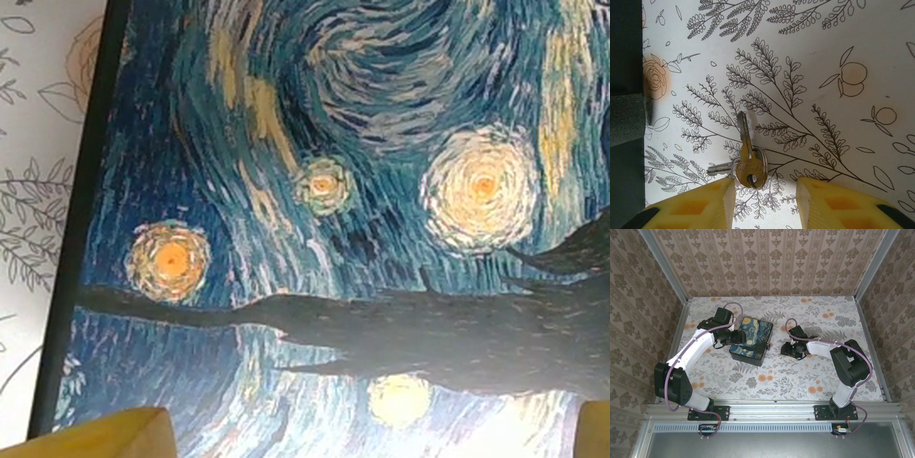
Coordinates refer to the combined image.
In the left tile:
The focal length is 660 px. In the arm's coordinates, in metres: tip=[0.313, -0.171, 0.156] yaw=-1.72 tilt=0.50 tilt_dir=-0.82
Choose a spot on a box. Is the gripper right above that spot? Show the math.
Box: at (459, 124)
Where the gripper would land: (293, 331)
Offset right in the image ≈ 0.040 m
Offset up in the image ≈ 0.045 m
Image right, in the arm's axes = (cos(yaw), sin(yaw)) = (cos(-1.72), sin(-1.72)) = (-0.149, -0.989)
Image up, in the arm's axes = (-sin(yaw), cos(yaw)) = (0.989, -0.149)
Move = offset right × image right + offset up × image up = 0.040 × (-0.149, -0.989) + 0.045 × (0.989, -0.149) = (0.039, -0.046) m
New position = tip + move = (0.313, -0.171) + (0.039, -0.046) = (0.352, -0.217) m
Length of the move = √(0.039² + (-0.046)²) = 0.060 m
Lined up (within 0.02 m)? 0.060 ≥ 0.02, so no
